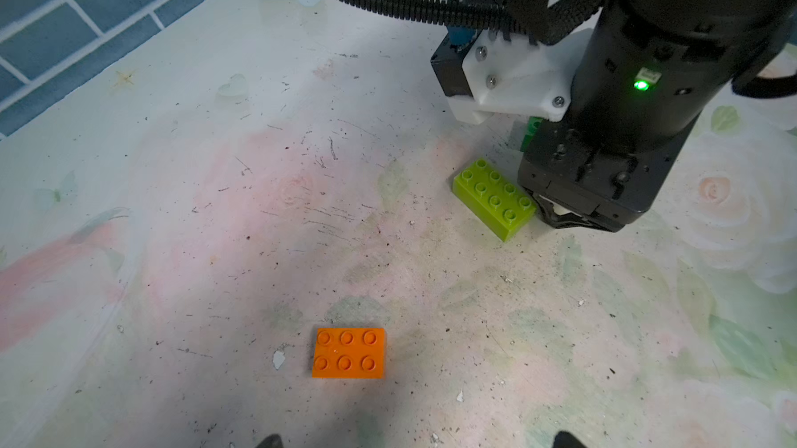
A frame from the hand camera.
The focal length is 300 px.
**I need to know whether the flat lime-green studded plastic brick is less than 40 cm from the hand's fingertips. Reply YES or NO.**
YES

